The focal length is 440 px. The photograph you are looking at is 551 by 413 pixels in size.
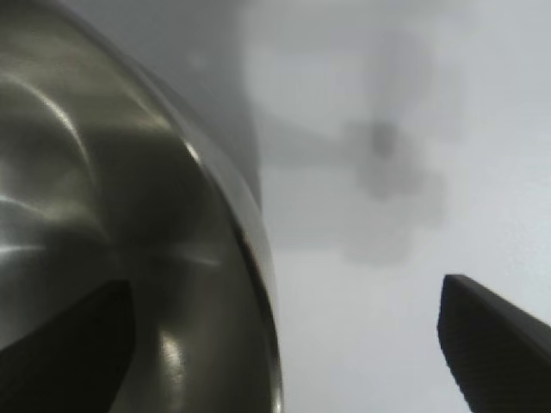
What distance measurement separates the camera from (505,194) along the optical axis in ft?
0.574

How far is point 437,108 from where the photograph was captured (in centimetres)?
17.5

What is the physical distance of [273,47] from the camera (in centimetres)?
18.3

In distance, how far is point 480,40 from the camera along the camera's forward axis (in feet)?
0.557

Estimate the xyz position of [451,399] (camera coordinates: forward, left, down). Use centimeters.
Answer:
(18.8, -7.3, 8.6)

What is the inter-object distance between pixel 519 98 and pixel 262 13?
0.106 metres

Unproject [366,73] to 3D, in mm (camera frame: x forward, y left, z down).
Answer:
(178, -35, -50)

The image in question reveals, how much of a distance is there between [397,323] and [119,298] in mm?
122

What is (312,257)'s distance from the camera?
0.627ft

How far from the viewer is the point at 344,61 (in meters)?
0.179

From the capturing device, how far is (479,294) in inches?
4.11

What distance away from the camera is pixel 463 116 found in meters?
0.174

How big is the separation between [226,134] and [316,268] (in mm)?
70

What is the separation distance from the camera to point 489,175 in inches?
6.89

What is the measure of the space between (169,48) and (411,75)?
102 mm

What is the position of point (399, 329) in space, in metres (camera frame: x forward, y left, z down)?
(0.188, -0.052, 0.057)

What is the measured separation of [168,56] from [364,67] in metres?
0.083

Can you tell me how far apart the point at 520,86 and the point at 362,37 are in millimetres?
63
